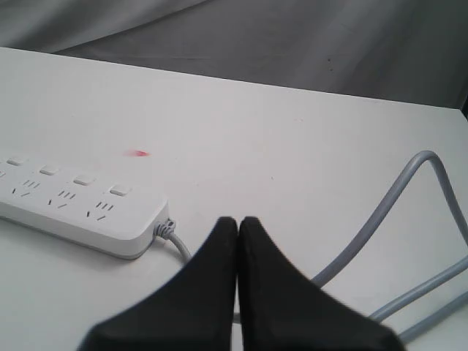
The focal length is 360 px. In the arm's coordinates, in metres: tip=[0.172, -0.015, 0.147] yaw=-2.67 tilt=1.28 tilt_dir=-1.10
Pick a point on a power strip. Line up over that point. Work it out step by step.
Power strip: pixel (80, 213)
Where the gripper would land: below the image
Gap right in the image ≈ -0.132 m
Gap up in the image ≈ 0.158 m
Image right, in the arm's axes = (cos(yaw), sin(yaw)) = (cos(-2.67), sin(-2.67)) = (-0.891, -0.454)
Image up, in the arm's axes = (-sin(yaw), cos(yaw)) = (0.454, -0.891)
Move = gap right · image right + gap up · image up = -0.132 · (-0.891, -0.454) + 0.158 · (0.454, -0.891) = (0.189, -0.081) m
New position = tip + move = (0.172, -0.015) + (0.189, -0.081) = (0.361, -0.096) m
Length of the move = √(0.189² + (-0.081)²) = 0.206 m
Lined up to begin with (within 0.02 m)? 0.206 ≥ 0.02, so no
